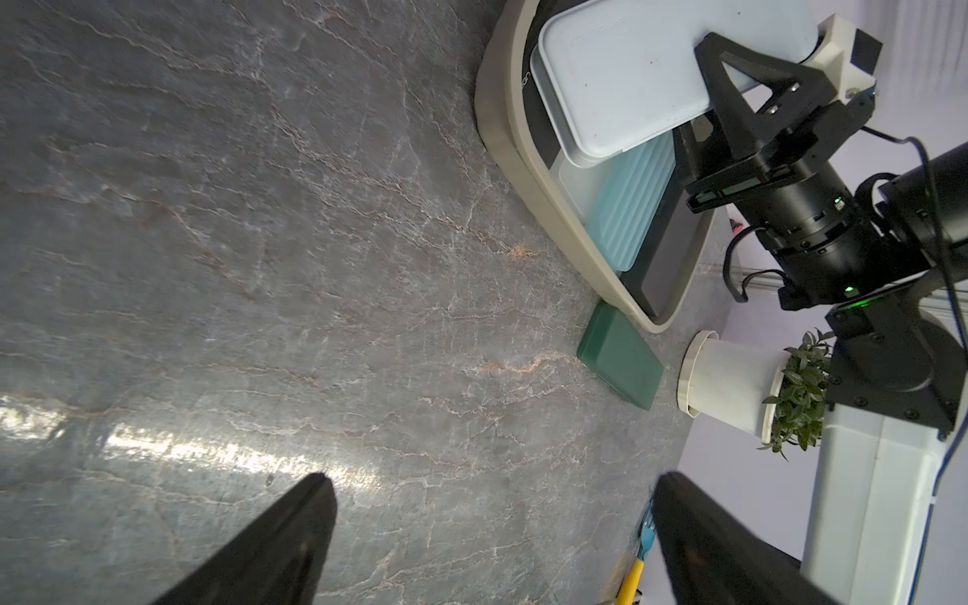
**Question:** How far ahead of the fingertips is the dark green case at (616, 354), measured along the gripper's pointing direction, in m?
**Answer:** 0.268 meters

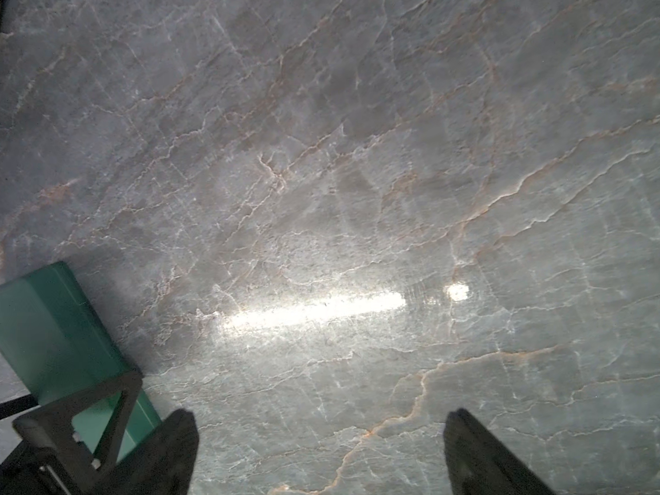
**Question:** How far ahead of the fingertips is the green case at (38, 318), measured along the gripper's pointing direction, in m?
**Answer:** 0.105 meters

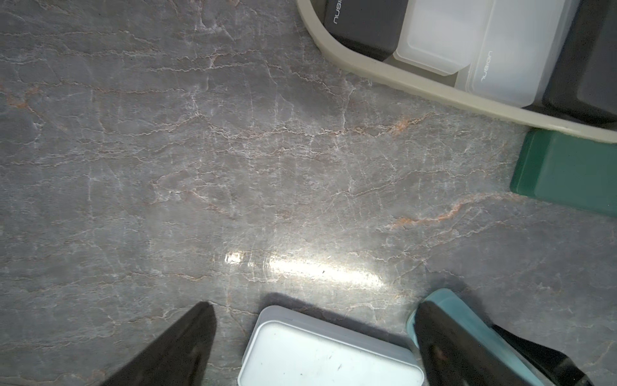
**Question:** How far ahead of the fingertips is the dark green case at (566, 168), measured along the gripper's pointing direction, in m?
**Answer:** 0.148 meters

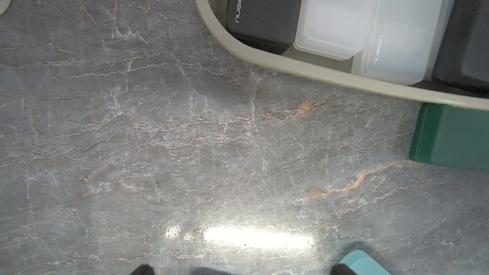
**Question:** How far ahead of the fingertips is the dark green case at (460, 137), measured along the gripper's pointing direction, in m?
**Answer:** 0.149 meters

